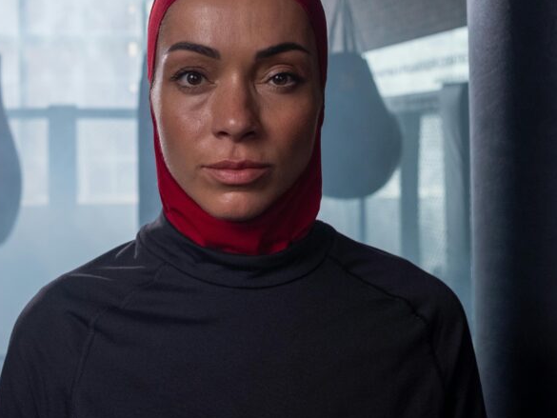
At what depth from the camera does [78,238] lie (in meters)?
8.43

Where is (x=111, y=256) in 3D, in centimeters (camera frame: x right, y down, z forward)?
(-17, 5, 79)

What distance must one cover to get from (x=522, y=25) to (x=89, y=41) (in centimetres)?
868

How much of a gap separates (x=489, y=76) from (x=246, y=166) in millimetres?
373

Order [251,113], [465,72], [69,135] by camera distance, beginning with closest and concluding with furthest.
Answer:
[251,113]
[465,72]
[69,135]

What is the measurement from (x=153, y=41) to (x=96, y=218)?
8034mm

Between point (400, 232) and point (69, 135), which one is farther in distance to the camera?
point (69, 135)

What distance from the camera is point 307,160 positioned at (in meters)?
0.74

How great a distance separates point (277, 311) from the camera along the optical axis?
0.74 metres

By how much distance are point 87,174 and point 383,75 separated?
430cm

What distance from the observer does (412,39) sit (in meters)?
5.41

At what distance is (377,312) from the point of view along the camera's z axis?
77 cm

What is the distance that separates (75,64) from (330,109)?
15.7 feet

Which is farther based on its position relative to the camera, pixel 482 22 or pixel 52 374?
pixel 482 22

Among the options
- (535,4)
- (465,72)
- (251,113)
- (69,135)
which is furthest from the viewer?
(69,135)

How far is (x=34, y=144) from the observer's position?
9.25 meters

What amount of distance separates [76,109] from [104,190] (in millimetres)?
2609

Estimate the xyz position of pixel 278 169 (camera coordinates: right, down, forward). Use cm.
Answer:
(0, -4, 71)

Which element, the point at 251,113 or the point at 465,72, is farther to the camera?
the point at 465,72

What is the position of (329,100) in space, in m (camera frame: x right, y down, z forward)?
(0.34, -0.72, 5.15)

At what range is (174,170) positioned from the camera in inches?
28.7

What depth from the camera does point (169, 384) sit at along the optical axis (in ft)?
2.31

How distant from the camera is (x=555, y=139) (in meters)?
0.85
